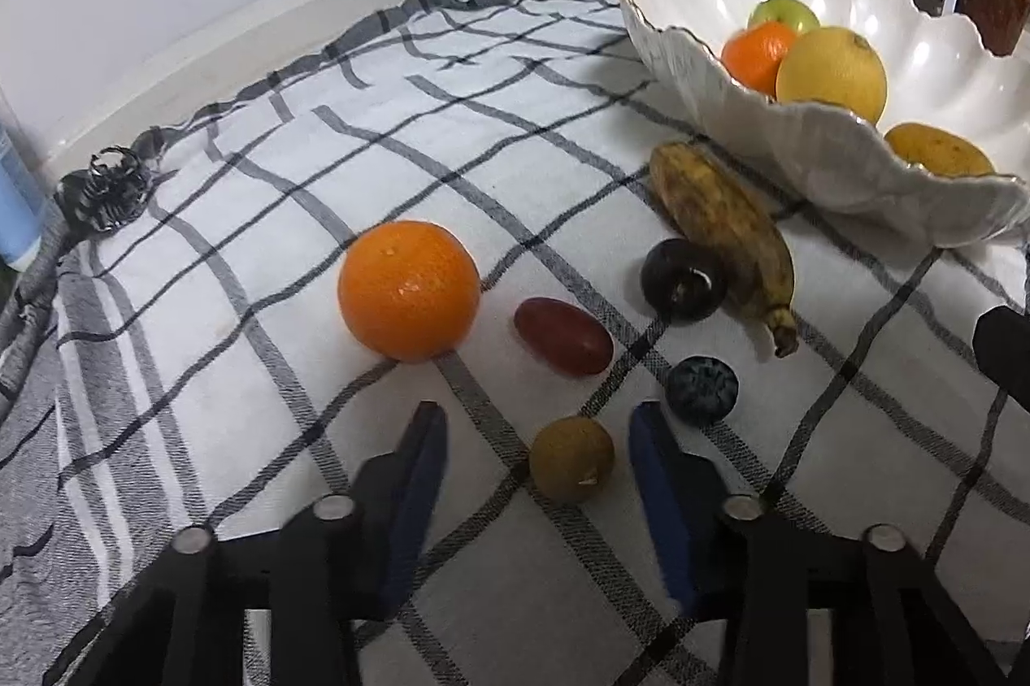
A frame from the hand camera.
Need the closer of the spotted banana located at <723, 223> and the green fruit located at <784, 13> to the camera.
Weighing the spotted banana located at <723, 223> against the green fruit located at <784, 13> for camera distance, the nearer is the spotted banana.

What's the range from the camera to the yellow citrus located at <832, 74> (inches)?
Along the camera's viewing axis, the yellow citrus located at <832, 74> is 6.6 in out.

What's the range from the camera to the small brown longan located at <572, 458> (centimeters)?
The small brown longan located at <572, 458> appears at a camera distance of 11.8 cm.

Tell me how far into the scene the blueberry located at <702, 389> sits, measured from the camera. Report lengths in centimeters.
The camera is separated from the blueberry located at <702, 389> by 13.2 cm.

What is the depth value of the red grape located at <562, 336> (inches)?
The distance from the camera to the red grape located at <562, 336> is 5.8 in.

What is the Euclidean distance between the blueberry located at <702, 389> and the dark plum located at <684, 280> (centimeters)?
The vector from the blueberry located at <702, 389> to the dark plum located at <684, 280> has a length of 3.6 cm.

